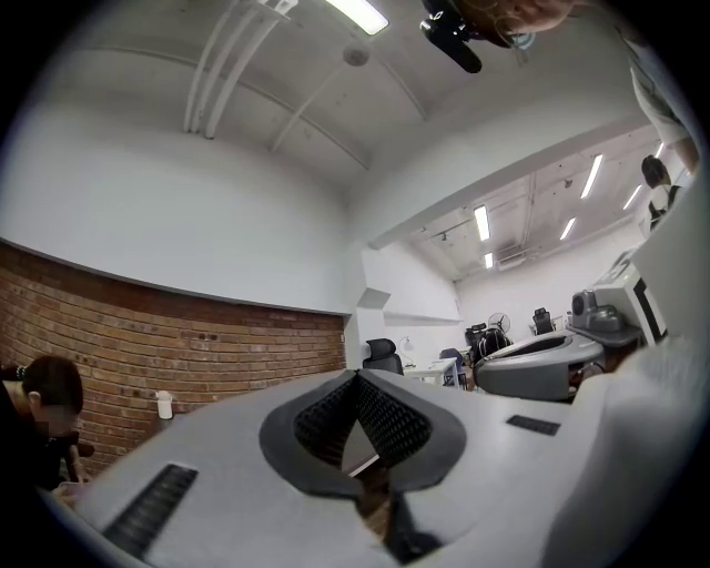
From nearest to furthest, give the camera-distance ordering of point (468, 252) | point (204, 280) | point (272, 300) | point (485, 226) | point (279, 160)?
point (204, 280)
point (272, 300)
point (279, 160)
point (485, 226)
point (468, 252)

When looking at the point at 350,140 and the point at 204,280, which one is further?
the point at 350,140

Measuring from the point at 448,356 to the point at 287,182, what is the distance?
366.4cm

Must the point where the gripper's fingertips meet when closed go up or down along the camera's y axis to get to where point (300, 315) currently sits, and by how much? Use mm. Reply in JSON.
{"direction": "down", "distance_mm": 195}

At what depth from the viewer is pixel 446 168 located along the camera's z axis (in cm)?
122.3

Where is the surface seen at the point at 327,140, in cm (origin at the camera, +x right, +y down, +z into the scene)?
(-32.2, -161.8, 150.6)

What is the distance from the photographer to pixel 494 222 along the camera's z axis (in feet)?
9.867

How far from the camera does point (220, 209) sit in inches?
36.49

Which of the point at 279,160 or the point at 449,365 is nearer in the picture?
the point at 279,160

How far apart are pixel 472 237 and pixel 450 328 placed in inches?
95.80

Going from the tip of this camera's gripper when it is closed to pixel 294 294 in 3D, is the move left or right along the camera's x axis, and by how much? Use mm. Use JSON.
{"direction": "left", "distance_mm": 467}

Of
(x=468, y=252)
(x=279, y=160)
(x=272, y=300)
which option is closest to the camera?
(x=272, y=300)

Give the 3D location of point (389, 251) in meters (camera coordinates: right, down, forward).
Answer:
(0.547, -0.560, 2.691)

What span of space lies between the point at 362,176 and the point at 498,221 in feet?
10.736

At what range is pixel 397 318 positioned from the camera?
7.778 ft

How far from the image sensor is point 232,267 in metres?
0.910

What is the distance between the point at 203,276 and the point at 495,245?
19.238 feet

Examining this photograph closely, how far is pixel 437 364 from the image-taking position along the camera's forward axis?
73.65 inches

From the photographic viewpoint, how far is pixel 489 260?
13.063ft

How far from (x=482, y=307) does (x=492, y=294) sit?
22.41 inches

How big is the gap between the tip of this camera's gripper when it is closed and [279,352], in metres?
1.198

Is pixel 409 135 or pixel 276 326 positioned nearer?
pixel 276 326

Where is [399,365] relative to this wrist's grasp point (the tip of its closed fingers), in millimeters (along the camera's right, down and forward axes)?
(391, 692, 1325)

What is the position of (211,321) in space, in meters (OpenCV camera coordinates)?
(-0.894, 0.222, 0.827)

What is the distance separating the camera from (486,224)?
100.53 inches

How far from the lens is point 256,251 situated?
106.6 centimetres

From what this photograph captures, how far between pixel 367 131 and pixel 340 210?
104.6cm
